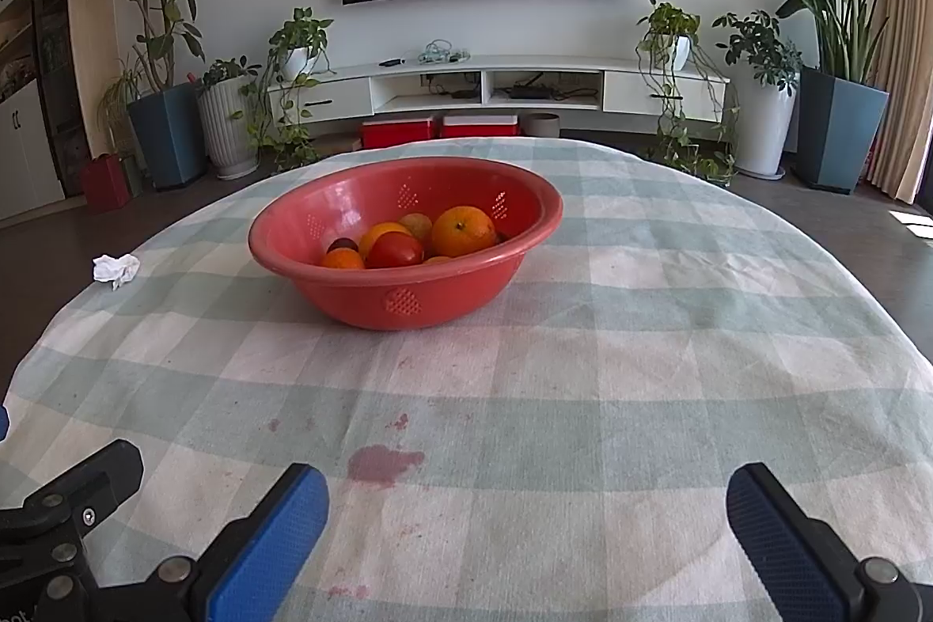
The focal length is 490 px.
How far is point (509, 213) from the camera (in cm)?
33.9
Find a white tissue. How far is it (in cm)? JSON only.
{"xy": [126, 270], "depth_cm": 31.9}
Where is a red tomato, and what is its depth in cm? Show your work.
Location: (394, 248)
Edges: (370, 250), (423, 248)
Span in the image = sqrt((423 - 370)**2 + (250 - 248)**2) = 53 px
True span ~ 3.2 cm
Distance from the camera = focal length * true span / span in the image = 490 * 3.2 / 53 = 29.6 cm
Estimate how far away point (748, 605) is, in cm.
14.3
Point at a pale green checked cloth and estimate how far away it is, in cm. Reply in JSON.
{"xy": [544, 616], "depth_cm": 14.6}
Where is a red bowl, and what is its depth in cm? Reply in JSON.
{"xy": [297, 227], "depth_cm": 30.1}
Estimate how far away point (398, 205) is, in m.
0.36
